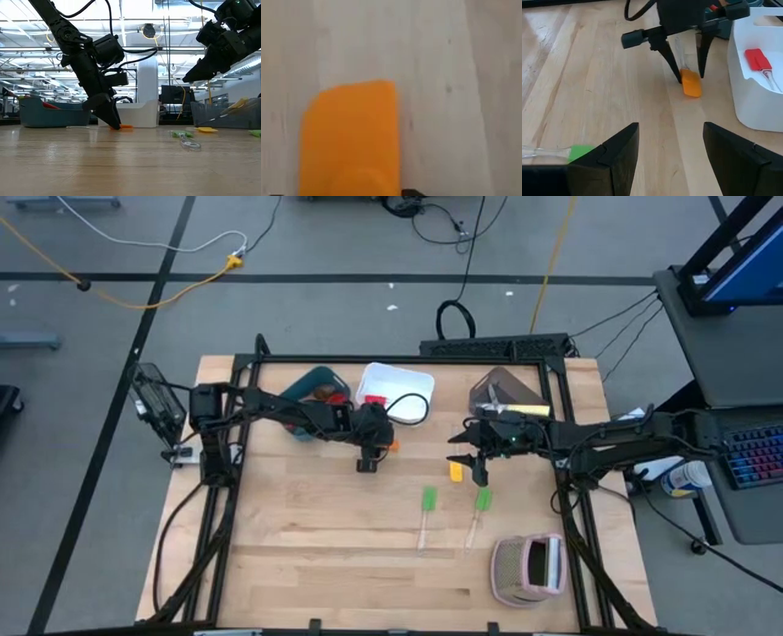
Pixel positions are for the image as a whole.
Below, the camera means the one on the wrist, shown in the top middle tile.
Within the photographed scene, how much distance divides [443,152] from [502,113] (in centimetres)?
1.8

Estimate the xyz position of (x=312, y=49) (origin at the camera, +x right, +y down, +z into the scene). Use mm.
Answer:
(-23, -14, 112)

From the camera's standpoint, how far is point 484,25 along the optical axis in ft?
0.37

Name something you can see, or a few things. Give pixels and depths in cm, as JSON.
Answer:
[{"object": "orange spatula", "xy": [350, 195], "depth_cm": 9.6}]

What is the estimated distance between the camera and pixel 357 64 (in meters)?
0.11

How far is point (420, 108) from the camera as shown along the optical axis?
0.355ft

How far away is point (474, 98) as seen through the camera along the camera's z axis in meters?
0.11

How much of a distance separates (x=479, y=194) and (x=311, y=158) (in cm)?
4.4

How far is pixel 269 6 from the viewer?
4.54 inches

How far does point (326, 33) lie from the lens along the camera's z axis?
0.11m

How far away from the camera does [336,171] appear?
9.9 cm

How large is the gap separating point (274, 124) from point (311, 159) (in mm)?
16

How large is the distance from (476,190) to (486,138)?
0.54 inches

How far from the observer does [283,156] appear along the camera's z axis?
10.4 cm

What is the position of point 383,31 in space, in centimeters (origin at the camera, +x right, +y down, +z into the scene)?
(-0.3, -1.9, 11.3)
